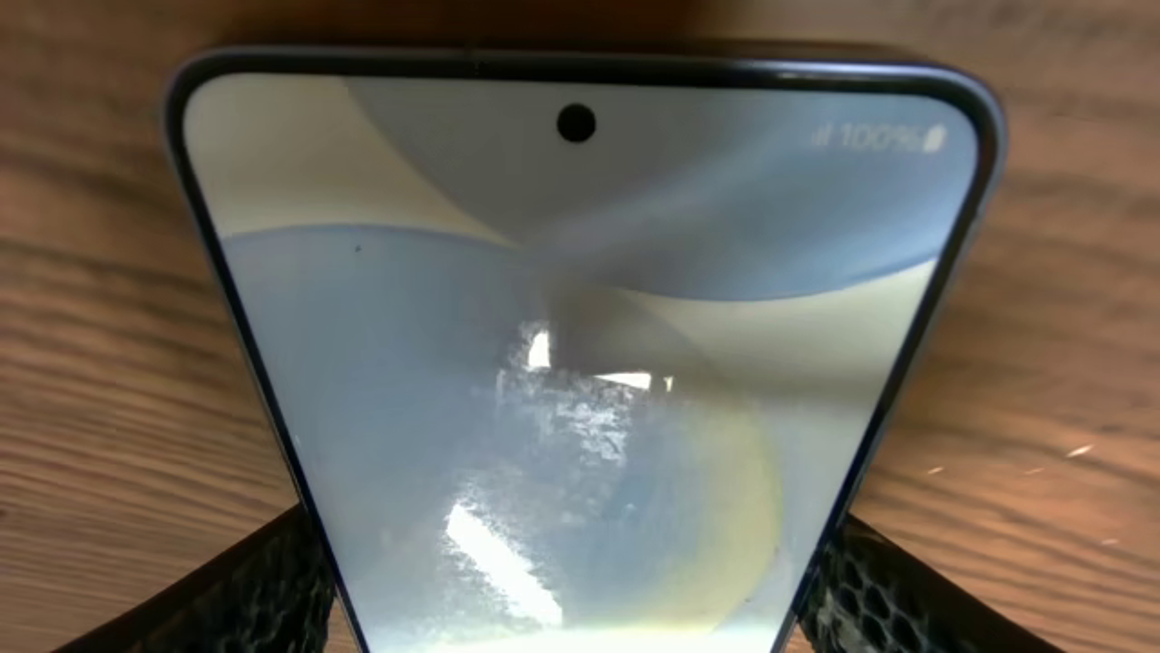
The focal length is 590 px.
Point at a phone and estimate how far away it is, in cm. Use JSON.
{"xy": [586, 262], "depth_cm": 6.2}
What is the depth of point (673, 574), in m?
0.087
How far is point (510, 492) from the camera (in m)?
0.080
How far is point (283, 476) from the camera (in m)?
0.097
